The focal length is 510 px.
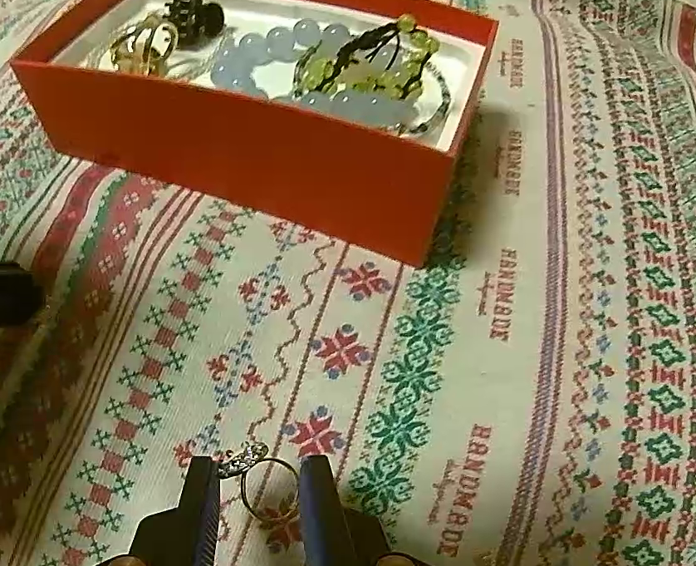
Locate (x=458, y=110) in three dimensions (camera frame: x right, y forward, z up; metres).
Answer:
(0.040, 0.171, 0.061)

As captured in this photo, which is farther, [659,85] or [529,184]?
[659,85]

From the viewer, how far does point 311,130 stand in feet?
0.49

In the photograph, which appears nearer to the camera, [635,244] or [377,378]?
[377,378]

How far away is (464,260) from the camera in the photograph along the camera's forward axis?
18.7 centimetres

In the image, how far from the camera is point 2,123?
0.22 meters

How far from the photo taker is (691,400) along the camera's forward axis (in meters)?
0.15

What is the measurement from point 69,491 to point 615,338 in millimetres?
193

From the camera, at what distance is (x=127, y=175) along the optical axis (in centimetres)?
20.2

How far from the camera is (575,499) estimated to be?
0.14m

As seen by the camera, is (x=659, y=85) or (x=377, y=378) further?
(x=659, y=85)

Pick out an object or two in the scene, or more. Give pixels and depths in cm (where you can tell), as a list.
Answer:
- green bead bracelet [367,70]
- red box [259,145]: 16.3 cm
- thin gold ring [270,487]
- embroidered cloth [632,338]: 16.7 cm
- black clip [193,12]: 19.0 cm
- blue bead bracelet [259,59]

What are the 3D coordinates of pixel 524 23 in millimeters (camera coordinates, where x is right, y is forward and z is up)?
(109, 264, 154)

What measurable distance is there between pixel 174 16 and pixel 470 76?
0.12 meters

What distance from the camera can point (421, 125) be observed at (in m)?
0.17

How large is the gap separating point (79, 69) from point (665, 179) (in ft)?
0.84

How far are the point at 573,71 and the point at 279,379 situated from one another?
22.2cm

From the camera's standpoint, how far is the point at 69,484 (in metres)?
0.14
